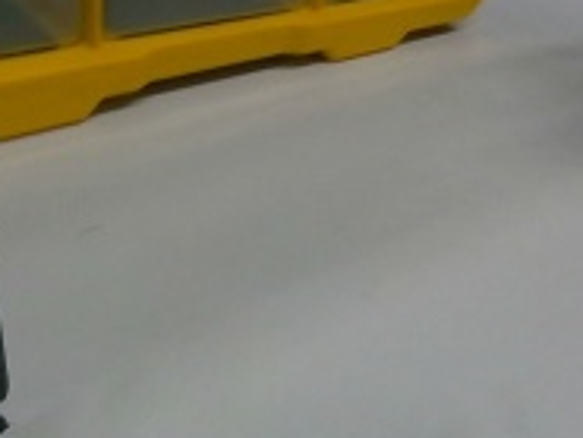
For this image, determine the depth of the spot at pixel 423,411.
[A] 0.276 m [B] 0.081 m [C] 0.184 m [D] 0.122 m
[C]

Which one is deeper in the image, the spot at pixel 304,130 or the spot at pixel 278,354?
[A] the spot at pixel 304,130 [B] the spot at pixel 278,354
[A]

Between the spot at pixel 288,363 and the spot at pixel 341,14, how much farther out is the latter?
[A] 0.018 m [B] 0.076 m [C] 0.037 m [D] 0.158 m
[D]

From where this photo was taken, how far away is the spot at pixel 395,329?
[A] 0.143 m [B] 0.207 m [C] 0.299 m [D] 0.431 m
[B]

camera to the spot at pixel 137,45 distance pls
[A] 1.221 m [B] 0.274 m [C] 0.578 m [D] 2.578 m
[B]

